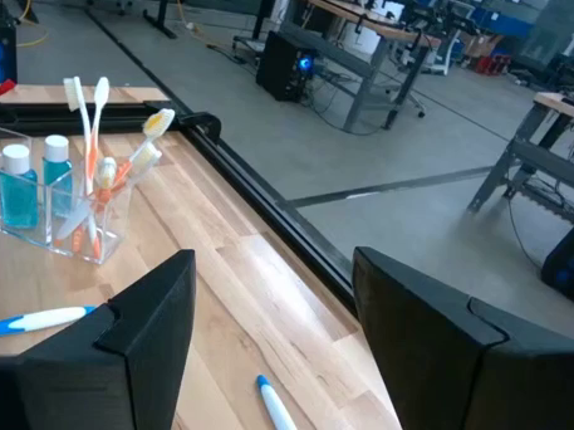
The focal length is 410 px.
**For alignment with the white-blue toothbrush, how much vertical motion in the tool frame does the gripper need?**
16.0 cm down

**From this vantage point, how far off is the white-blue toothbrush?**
around 34.0 cm

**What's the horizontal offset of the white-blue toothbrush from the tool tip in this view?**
18.7 cm left

